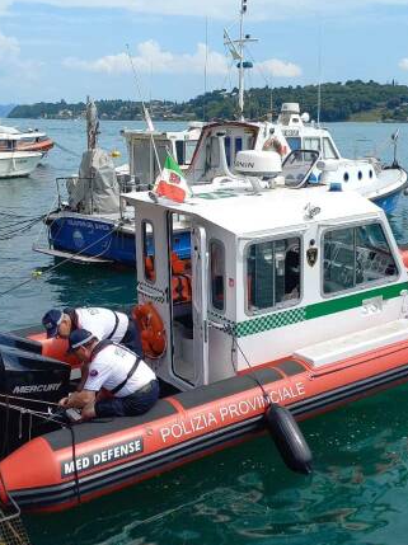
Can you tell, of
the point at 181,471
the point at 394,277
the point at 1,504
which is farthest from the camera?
the point at 394,277

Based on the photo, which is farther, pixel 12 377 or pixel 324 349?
pixel 324 349

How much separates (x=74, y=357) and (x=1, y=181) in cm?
3129

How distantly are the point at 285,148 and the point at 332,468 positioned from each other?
28.7 ft

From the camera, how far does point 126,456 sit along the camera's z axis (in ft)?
19.3

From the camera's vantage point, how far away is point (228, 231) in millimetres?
6454

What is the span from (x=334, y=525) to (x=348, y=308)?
2.46 meters

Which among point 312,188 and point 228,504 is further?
point 312,188

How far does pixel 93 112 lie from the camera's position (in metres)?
15.7

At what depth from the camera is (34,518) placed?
19.4 ft

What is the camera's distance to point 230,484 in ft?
21.4

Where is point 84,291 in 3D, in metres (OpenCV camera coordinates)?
(-2.43, 0.38, 13.97)

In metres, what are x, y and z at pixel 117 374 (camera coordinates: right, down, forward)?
(-0.76, 0.89, 6.05)

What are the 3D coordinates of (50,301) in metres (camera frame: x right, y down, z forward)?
(-2.98, 0.56, 13.33)

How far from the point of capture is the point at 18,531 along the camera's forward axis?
17.4ft

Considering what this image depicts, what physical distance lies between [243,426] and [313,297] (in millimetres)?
1614

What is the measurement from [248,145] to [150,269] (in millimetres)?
7827

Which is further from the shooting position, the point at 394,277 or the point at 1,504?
the point at 394,277

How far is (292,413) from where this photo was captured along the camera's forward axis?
6776mm

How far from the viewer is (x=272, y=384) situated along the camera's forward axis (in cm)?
668

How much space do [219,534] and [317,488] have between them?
1.16 metres

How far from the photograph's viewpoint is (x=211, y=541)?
576cm

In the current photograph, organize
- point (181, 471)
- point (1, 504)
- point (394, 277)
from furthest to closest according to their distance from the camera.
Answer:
point (394, 277) > point (181, 471) > point (1, 504)
